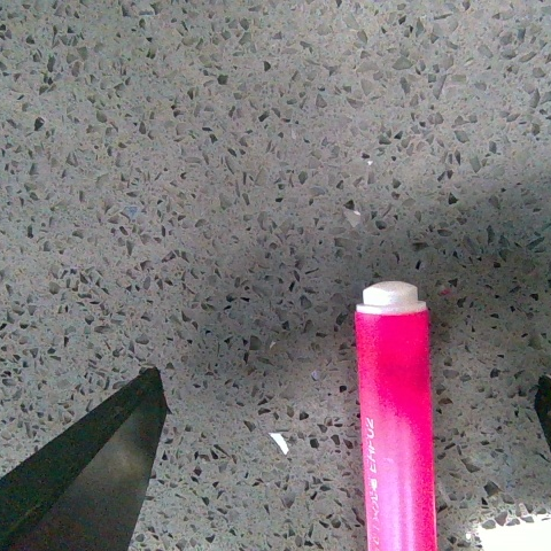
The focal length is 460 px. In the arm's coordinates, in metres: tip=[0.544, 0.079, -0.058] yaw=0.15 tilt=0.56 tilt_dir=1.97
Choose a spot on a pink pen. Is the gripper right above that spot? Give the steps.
Pink pen: at (393, 358)
Where the gripper would land: (344, 375)
Error right in the image: about 0.010 m
Error up in the image: about 0.007 m
Image right, in the arm's axes = (cos(yaw), sin(yaw)) = (cos(0.15), sin(0.15)) = (0.989, 0.149)
Image up, in the arm's axes = (-sin(yaw), cos(yaw)) = (-0.149, 0.989)
Move = error right * image right + error up * image up = 0.010 * (0.989, 0.149) + 0.007 * (-0.149, 0.989) = (0.009, 0.008) m
Target = tip + move = (0.544, 0.079) + (0.009, 0.008) = (0.553, 0.087) m
Length of the move = sqrt(0.009^2 + 0.008^2) = 0.012 m
Lined up (within 0.02 m)? 0.012 < 0.02, so yes
